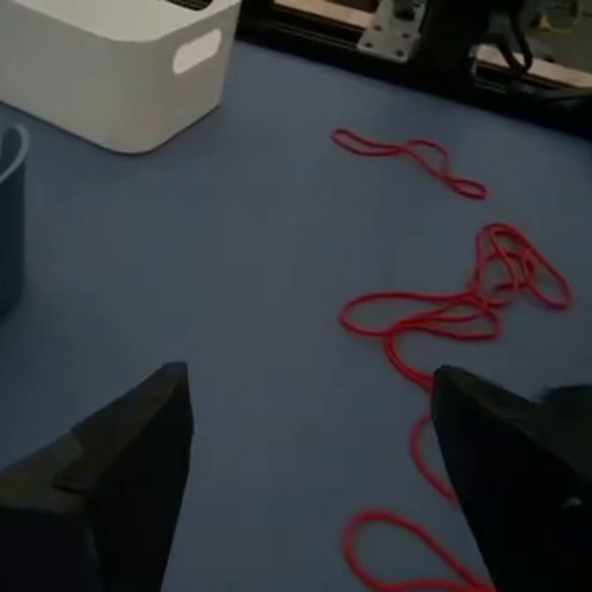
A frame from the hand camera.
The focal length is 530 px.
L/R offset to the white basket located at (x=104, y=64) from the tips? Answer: 11 cm left
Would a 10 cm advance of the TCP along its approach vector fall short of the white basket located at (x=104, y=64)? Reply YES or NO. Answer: YES
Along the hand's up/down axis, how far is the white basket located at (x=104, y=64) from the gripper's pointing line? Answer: 8 cm up
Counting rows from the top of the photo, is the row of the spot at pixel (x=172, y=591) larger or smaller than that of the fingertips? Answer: larger
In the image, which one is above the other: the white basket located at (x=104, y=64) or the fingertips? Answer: the white basket located at (x=104, y=64)
